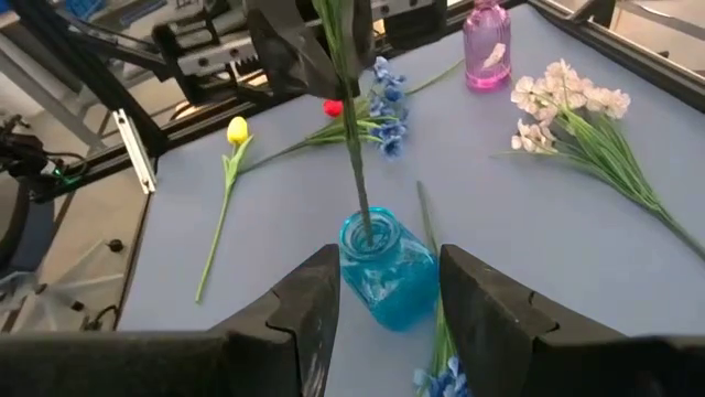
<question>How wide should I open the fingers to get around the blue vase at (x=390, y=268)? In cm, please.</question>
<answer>My estimate is 6.5 cm.</answer>
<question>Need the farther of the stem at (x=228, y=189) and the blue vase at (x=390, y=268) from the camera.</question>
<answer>The stem is further away.</answer>
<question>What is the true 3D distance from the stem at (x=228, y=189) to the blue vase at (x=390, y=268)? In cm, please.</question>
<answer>Approximately 36.0 cm.</answer>
